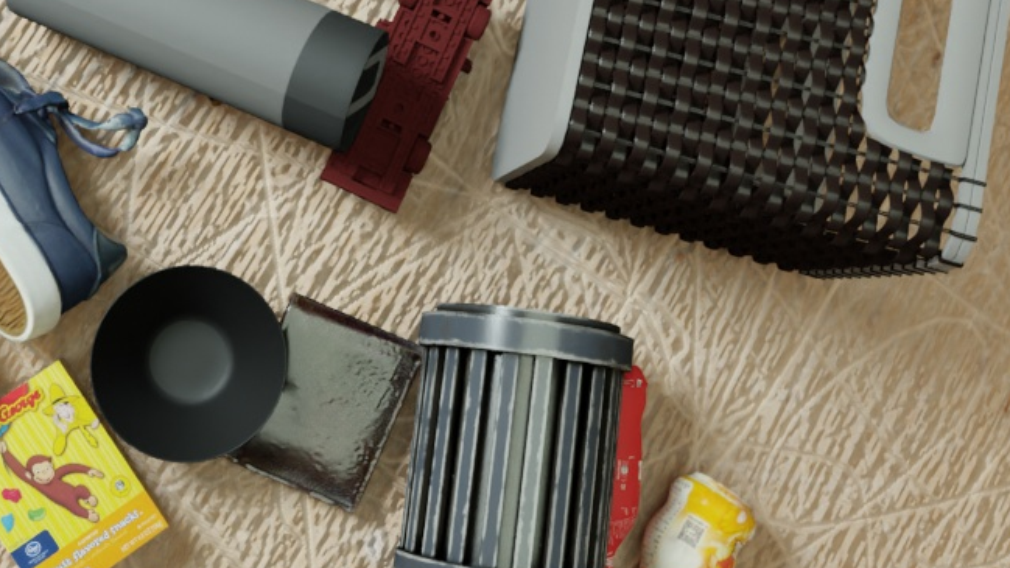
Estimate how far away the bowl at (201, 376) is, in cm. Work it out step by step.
Edges: (89, 364), (287, 363)
Real span ≈ 12.9 cm
Apparent span = √((287 - 89)² + (364 - 363)²) = 198 px
Focal length ≈ 1430 px
Depth = focal length × real span / apparent span = 1430 × 12.9 / 198 = 93.2 cm
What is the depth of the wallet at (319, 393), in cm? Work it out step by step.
Edges: (362, 321), (291, 486)
Real span ≈ 12.1 cm
Apparent span = √((362 - 291)² + (486 - 321)²) = 180 px
Depth = focal length × real span / apparent span = 1430 × 12.1 / 180 = 96.1 cm
